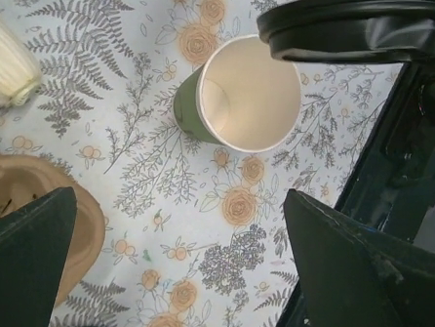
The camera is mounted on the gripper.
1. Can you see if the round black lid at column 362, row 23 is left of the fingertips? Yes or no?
no
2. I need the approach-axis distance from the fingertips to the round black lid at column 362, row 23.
5.4 cm
